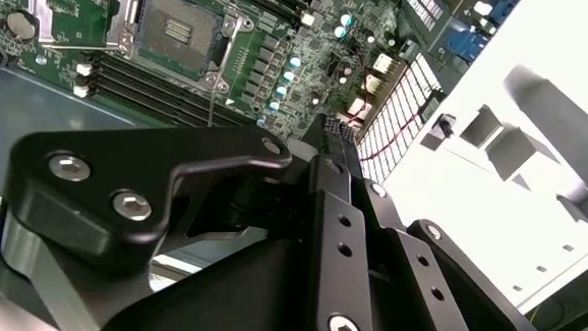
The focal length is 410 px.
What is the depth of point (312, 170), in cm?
12.3
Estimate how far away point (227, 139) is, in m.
0.110
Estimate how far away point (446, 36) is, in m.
0.205
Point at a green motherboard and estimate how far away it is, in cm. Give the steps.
Location: (272, 51)
Opposite edges: (9, 55), (396, 55)
Span in pixels = 396 − 9 = 387 px
Real span ≈ 31.7 cm
Distance = focal length × real span / span in pixels = 410 × 31.7 / 387 = 33.6 cm
